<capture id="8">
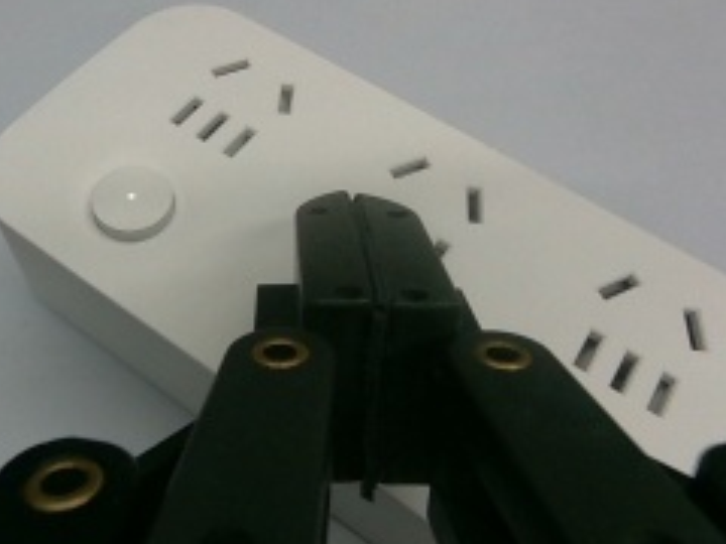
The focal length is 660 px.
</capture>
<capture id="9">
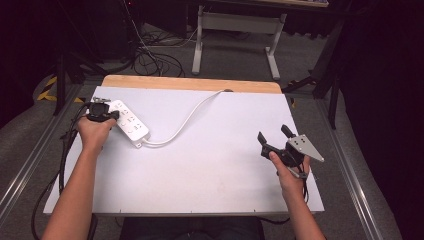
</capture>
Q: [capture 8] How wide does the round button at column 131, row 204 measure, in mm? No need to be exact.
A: 14 millimeters
